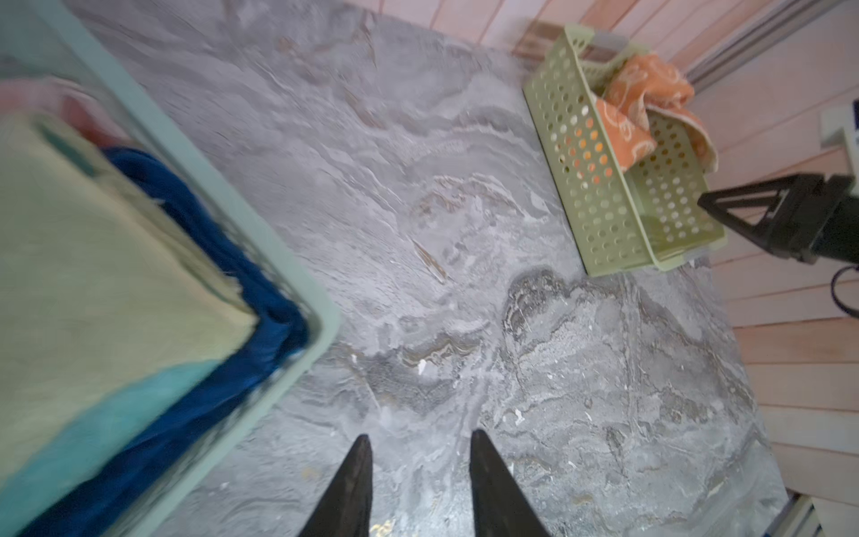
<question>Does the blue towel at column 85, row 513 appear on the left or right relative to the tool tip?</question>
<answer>left</answer>
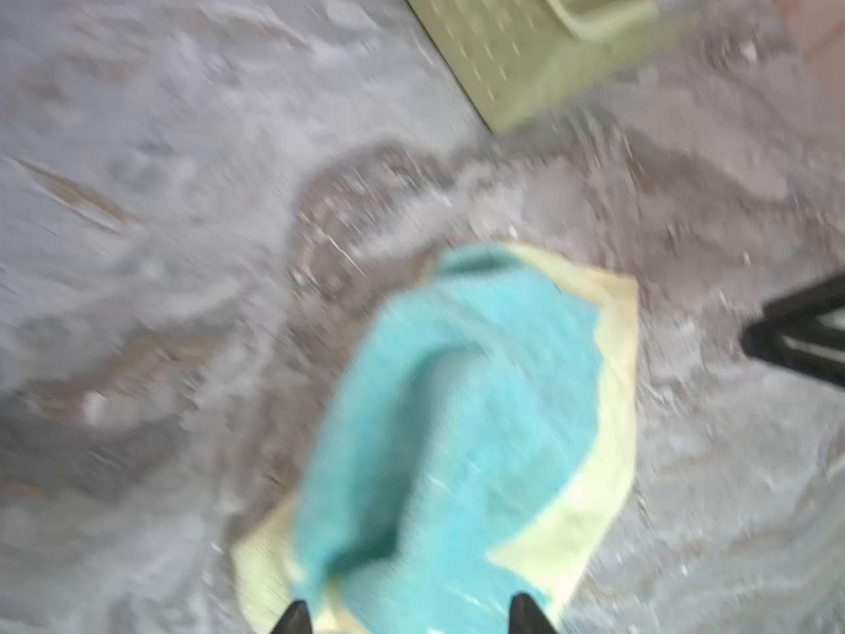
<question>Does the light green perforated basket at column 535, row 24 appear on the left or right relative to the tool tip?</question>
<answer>right</answer>
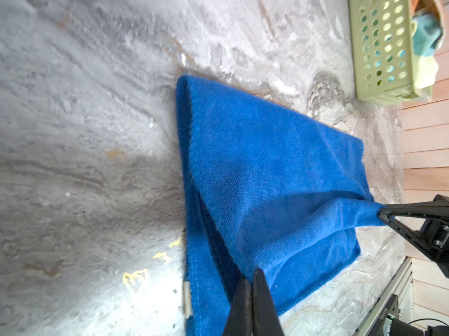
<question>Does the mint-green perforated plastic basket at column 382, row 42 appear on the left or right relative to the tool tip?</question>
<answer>right</answer>
